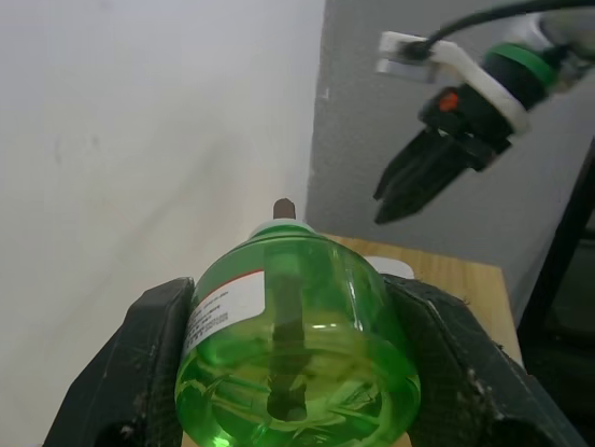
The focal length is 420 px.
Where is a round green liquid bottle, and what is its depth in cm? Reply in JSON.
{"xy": [297, 378], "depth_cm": 7.0}
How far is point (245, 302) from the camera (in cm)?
7.1
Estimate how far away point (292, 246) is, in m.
0.08
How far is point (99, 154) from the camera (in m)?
0.26
